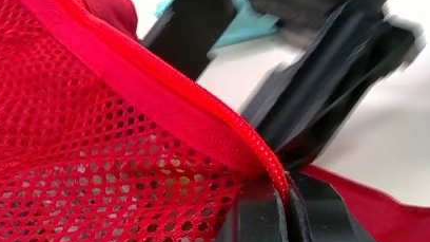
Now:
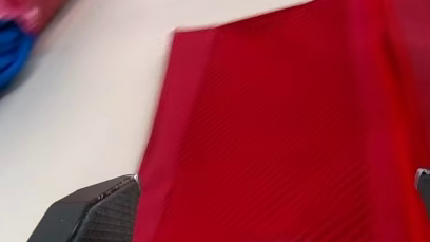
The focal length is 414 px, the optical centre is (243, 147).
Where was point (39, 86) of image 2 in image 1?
out of view
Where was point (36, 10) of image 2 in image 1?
out of view
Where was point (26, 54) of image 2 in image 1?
out of view
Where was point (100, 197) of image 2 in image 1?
on the gripper
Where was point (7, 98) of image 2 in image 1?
out of view
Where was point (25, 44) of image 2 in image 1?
out of view
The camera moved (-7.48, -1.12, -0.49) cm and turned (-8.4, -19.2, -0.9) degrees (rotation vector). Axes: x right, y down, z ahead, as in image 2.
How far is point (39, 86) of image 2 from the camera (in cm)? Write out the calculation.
Match in image 1: out of view, so can't triangulate
Depth: about 33.4 cm
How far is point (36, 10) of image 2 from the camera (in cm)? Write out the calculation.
Match in image 1: out of view, so can't triangulate
Depth: about 33.8 cm
